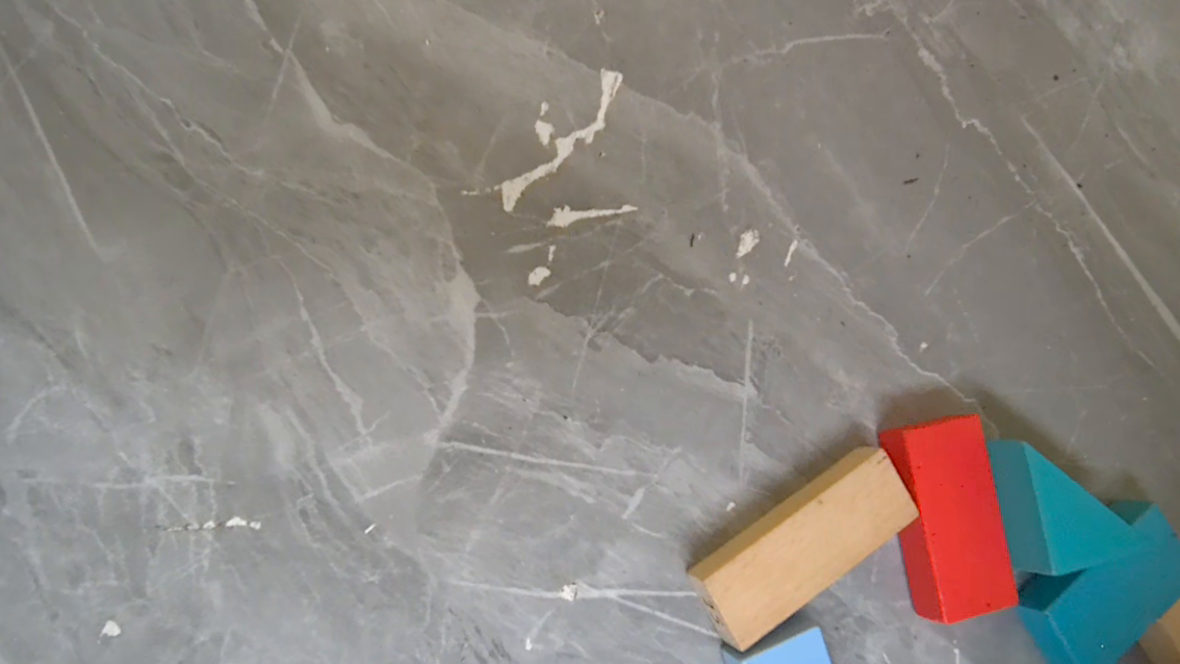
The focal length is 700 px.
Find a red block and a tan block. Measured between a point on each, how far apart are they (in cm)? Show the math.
Red block: pixel (953, 552), depth ≈ 22.9 cm
Tan block: pixel (835, 521), depth ≈ 22.3 cm
Difference across the image ≈ 4.3 cm
Depth difference = 22.9 - 22.3 = 0.6 cm
Total distance = √(difference across the image² + depth difference²) = √(4.3² + 0.6²) = 4.3 cm
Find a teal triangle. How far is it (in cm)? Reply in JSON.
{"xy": [1063, 534], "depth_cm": 22.0}
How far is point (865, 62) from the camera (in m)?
0.26
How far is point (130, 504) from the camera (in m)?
0.20
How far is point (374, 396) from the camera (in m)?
0.21
